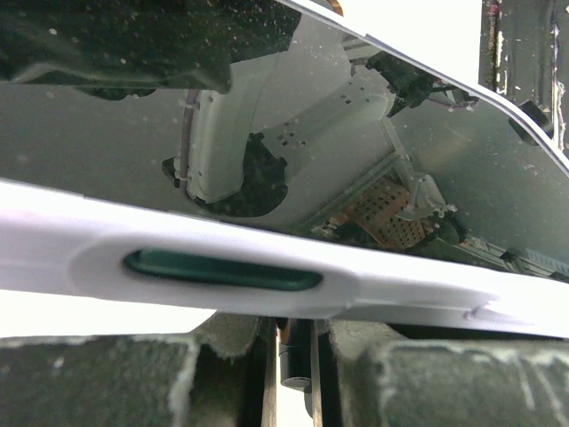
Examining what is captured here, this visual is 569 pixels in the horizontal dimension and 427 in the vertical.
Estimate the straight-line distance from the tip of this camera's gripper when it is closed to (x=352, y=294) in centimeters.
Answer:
10.5

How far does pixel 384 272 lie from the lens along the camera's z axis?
0.043 m

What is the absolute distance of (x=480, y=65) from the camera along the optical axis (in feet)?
1.483

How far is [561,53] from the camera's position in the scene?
16.81 inches

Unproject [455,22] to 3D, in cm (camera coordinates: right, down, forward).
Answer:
(21.4, -23.9, 46.9)

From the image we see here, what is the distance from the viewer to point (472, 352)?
1.28 inches

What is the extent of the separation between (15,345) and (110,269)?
10 mm

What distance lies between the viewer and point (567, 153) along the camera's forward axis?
1.324ft

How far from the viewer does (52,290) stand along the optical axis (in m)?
0.038

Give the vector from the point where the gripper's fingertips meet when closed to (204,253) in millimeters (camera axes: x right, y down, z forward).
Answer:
(-12, -15, -111)

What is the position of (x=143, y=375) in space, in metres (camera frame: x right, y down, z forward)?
(-0.012, 0.014, 0.032)

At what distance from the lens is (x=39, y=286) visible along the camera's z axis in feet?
0.122

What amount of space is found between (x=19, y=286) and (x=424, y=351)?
0.038 meters

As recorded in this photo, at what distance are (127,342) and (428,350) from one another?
27 millimetres

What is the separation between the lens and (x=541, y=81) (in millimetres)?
427

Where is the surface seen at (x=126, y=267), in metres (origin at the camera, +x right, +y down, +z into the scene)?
(-0.015, 0.005, 0.037)

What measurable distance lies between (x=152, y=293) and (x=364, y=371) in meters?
0.022

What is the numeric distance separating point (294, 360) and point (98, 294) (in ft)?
0.258

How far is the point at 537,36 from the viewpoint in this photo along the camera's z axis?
43.9 cm
